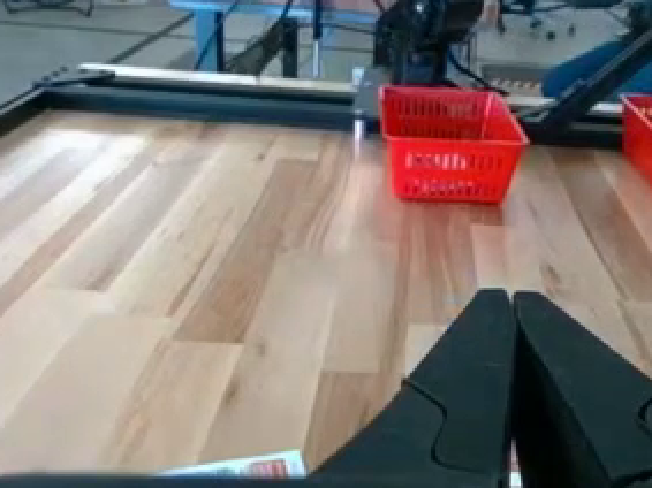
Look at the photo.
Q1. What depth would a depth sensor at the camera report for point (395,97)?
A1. The estimated depth of point (395,97) from the camera is 68.8 centimeters.

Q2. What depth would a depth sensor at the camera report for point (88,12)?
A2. The estimated depth of point (88,12) from the camera is 440.5 centimeters.

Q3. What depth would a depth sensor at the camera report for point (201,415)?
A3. The estimated depth of point (201,415) from the camera is 37.4 centimeters.

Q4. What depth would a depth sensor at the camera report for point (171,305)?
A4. The estimated depth of point (171,305) from the camera is 46.7 centimeters.

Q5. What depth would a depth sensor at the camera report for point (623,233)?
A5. The estimated depth of point (623,233) from the camera is 55.0 centimeters.

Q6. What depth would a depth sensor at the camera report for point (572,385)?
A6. The estimated depth of point (572,385) from the camera is 7.4 centimeters.

